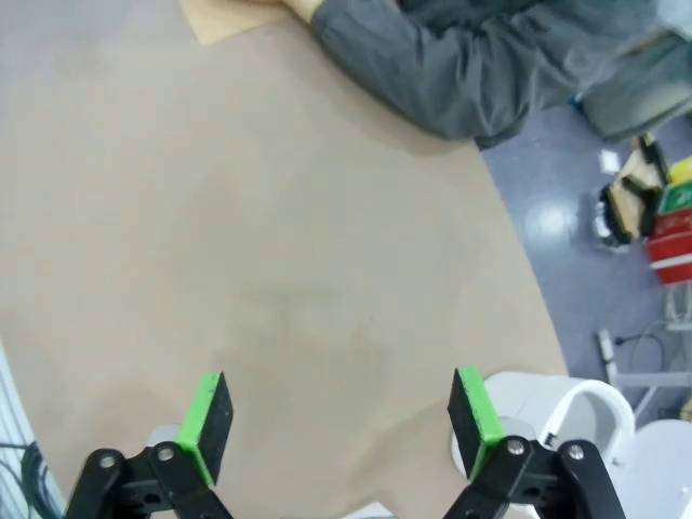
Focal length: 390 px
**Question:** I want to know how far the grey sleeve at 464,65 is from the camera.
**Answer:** ~34.6 cm.

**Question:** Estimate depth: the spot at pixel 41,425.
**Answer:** ~29.6 cm.

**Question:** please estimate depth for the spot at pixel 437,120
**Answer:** ~39.0 cm.

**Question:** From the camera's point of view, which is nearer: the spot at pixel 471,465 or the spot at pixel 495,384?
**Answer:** The spot at pixel 471,465.

